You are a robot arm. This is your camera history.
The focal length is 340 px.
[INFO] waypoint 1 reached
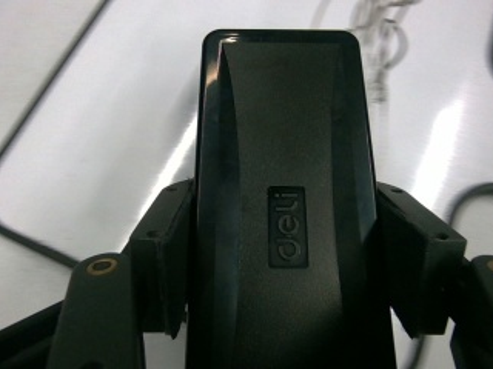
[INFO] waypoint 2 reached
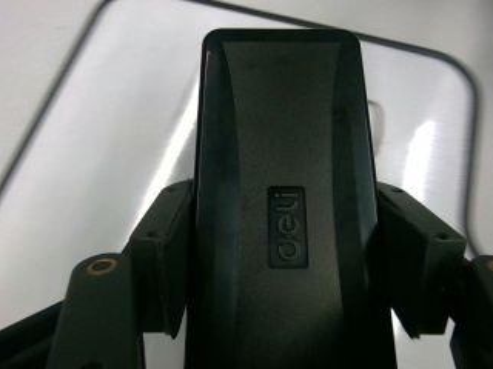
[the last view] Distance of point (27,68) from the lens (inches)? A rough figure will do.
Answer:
6
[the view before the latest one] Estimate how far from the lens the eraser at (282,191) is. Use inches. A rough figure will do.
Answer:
3
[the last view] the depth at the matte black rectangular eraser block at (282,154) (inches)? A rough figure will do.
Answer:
3
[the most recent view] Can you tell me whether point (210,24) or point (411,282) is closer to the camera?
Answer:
point (411,282)
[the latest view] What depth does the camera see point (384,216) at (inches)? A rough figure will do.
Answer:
3
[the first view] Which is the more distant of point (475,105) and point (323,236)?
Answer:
point (475,105)
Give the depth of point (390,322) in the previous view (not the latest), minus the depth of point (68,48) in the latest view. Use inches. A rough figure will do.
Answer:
-3
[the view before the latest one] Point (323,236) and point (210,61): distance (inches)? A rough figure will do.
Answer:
2
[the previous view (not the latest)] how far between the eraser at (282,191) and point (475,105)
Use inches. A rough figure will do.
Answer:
4
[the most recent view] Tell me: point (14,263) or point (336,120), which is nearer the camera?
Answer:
point (336,120)
